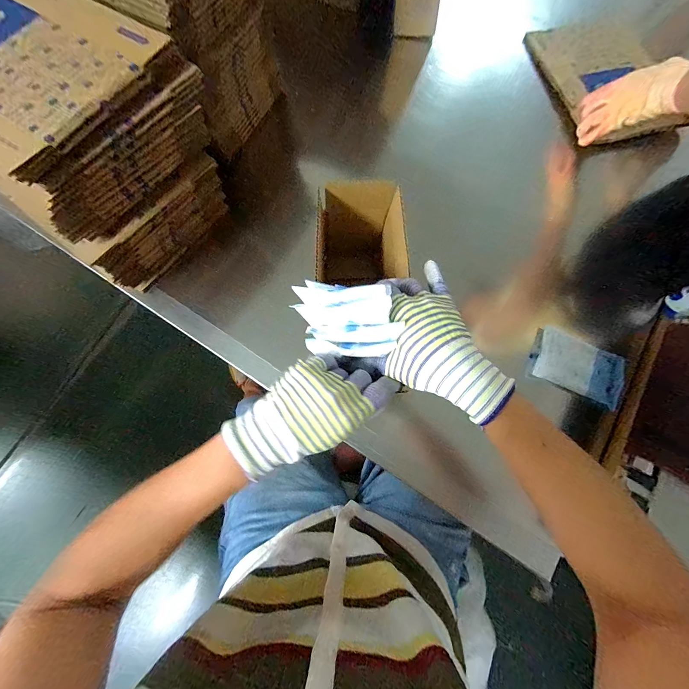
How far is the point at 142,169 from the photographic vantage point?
0.366 metres

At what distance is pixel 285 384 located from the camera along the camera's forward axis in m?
0.269

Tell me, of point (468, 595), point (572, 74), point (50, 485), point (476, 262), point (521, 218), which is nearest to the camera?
point (468, 595)

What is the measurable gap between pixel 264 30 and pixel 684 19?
5.980 feet

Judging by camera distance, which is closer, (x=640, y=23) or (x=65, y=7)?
(x=65, y=7)

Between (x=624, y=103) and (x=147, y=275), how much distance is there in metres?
0.824

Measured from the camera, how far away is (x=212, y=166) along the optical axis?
455 millimetres

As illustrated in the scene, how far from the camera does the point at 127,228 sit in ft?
1.306

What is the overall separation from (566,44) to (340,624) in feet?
3.513

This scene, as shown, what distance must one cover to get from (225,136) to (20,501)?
156.8cm

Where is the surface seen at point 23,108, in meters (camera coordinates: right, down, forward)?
(-0.308, -0.227, 0.299)

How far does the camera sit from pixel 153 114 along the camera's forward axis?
1.111 feet

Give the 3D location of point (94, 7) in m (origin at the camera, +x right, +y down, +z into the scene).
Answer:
(-0.270, -0.365, 0.338)

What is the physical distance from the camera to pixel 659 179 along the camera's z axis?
66.6cm

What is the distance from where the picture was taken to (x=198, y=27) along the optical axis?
410mm

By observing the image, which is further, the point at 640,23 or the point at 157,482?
the point at 640,23

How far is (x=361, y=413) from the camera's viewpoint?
26.4 centimetres

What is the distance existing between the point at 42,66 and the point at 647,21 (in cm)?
216.0

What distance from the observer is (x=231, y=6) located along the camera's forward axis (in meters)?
0.439

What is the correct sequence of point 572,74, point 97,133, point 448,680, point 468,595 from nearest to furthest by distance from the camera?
point 448,680 < point 97,133 < point 468,595 < point 572,74

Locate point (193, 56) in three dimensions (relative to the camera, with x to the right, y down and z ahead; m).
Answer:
(-0.207, -0.394, 0.426)

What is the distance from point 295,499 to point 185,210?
1.628 ft

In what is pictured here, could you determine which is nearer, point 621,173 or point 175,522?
point 175,522
